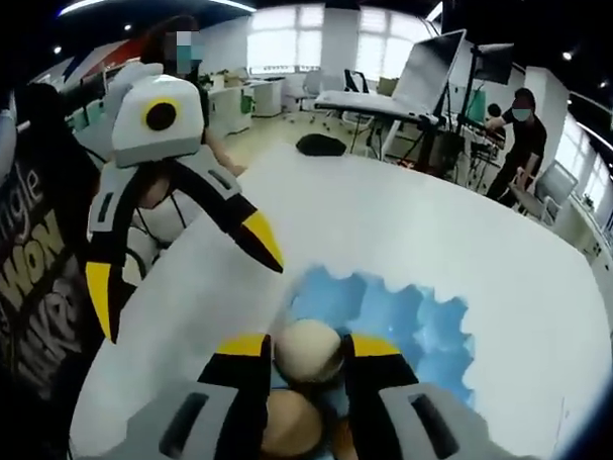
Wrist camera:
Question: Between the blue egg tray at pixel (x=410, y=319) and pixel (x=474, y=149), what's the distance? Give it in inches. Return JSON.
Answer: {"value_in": 83.6}

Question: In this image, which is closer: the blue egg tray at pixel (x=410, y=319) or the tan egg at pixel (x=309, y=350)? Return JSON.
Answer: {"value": "tan egg"}

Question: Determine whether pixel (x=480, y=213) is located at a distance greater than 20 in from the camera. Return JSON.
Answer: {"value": false}

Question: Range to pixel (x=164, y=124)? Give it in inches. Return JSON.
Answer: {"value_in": 4.5}

